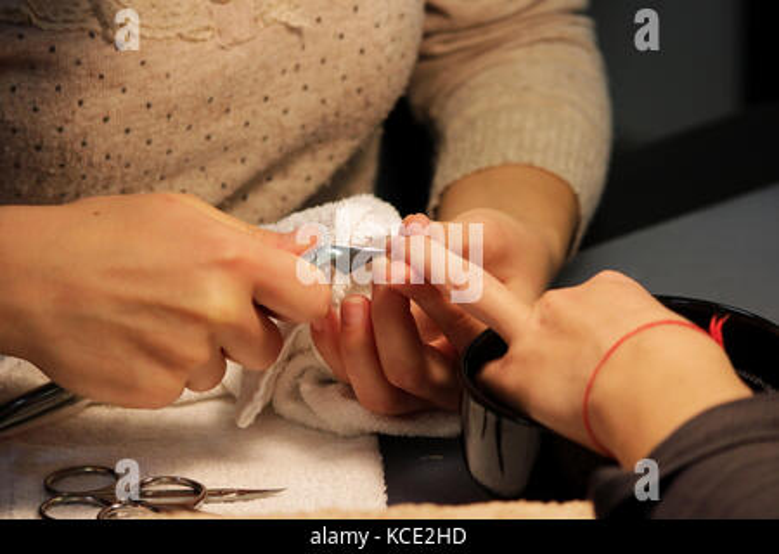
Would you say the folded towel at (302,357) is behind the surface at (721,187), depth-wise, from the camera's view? No.
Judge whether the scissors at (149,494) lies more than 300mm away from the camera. Yes.
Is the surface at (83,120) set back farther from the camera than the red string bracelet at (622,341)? Yes.
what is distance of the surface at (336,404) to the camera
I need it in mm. 557mm.
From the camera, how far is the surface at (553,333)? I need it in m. 0.498m.
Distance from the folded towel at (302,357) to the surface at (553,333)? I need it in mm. 127mm.
